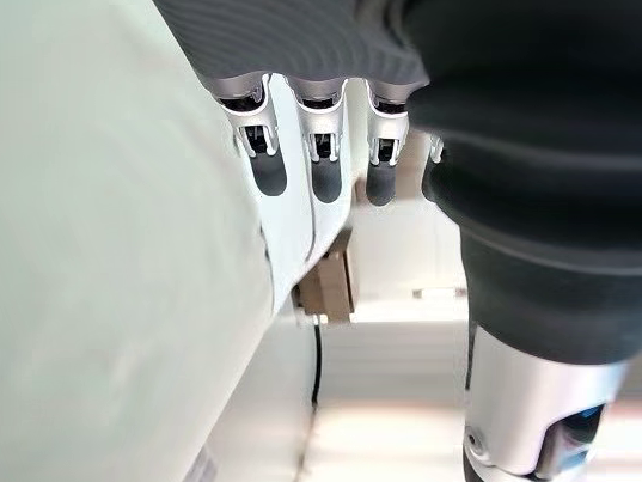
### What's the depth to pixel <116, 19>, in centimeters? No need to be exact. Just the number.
39

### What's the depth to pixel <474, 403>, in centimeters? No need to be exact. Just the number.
7

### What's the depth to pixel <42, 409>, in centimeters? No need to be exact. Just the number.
28

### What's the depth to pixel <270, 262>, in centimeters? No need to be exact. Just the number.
70

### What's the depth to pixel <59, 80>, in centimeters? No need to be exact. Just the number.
33

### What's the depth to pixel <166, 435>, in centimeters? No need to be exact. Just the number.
40

